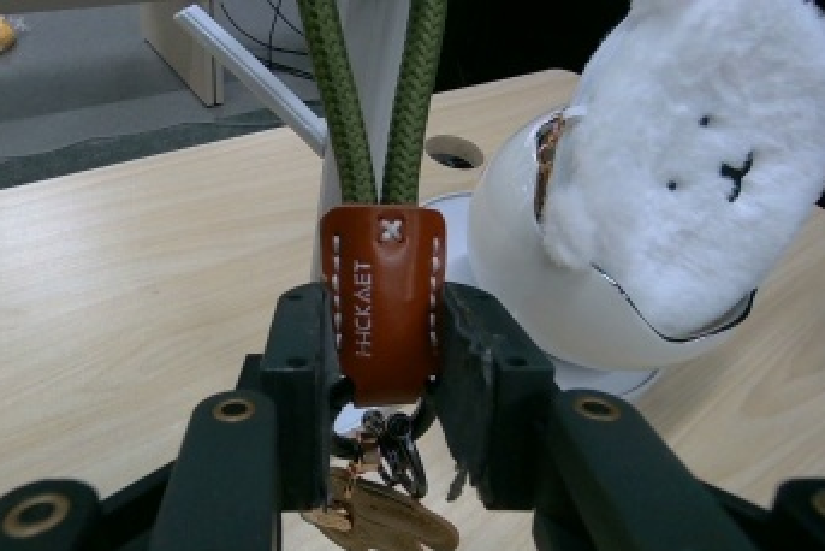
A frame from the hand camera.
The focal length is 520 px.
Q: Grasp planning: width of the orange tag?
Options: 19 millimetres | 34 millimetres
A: 19 millimetres
